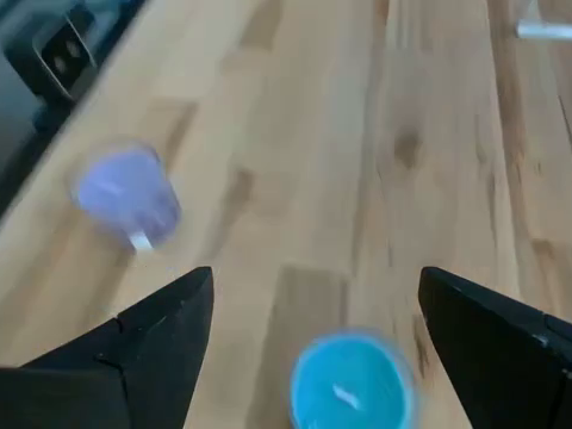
**Question:** in the image, relative to the purple cup, is the blue candle jar left or right?
**Answer:** right

**Question:** Looking from the blue candle jar in the image, is the purple cup up or down?
**Answer:** up

**Question:** Is 0.04 m forward too far, in the sense that the gripper's fingertips would go past the purple cup?
**Answer:** no

